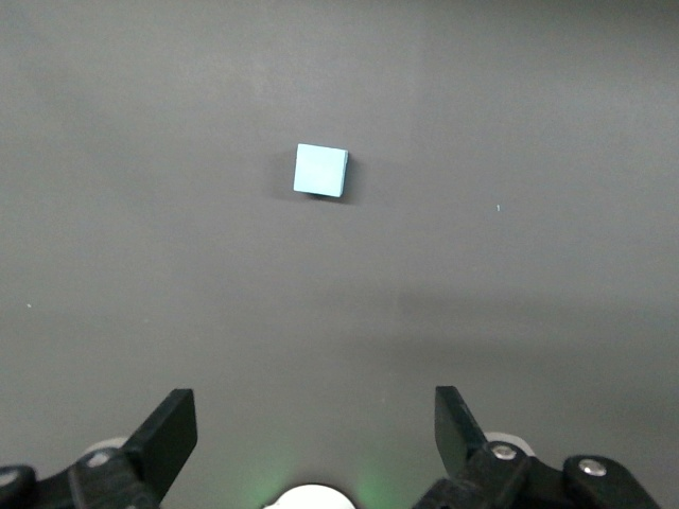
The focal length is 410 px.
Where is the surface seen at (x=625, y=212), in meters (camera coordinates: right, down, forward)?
(0.392, -0.064, 0.565)

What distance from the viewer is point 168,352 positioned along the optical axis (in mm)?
641

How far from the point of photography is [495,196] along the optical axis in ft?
1.866

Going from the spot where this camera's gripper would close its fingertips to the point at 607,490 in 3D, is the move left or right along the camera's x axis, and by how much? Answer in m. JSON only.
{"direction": "right", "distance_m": 0.068}

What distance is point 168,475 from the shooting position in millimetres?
126

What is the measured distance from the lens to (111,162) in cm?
58.2

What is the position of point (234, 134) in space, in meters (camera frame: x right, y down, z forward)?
(-0.149, -0.173, 0.567)

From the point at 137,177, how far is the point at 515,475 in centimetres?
61.6

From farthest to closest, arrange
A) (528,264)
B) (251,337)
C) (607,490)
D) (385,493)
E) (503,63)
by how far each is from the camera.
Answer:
1. (385,493)
2. (251,337)
3. (528,264)
4. (503,63)
5. (607,490)

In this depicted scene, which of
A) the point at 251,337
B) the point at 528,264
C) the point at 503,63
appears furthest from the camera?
the point at 251,337

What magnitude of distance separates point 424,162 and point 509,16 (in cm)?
20.9

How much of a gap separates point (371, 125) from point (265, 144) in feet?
0.486

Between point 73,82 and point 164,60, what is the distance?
5.25 inches

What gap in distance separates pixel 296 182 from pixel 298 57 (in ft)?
0.560

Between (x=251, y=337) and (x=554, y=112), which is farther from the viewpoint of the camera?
(x=251, y=337)

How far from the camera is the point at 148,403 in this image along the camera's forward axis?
0.661 m

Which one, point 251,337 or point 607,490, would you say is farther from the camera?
point 251,337

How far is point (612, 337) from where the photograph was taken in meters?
0.604

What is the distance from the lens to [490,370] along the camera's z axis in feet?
2.043

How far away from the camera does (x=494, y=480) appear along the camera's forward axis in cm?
9.5

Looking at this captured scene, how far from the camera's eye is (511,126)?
548 millimetres

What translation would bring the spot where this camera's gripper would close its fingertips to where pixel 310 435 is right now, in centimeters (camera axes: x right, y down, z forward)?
(-4.2, 22.2, 49.6)

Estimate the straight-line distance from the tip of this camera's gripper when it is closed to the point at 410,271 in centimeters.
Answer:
44.8

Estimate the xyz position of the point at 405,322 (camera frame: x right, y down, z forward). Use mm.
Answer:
(94, 95, 613)

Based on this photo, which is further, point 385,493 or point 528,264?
point 385,493

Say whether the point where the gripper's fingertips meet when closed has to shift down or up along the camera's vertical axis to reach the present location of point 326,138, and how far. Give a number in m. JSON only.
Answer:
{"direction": "up", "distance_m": 0.228}

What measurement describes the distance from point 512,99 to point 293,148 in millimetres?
301
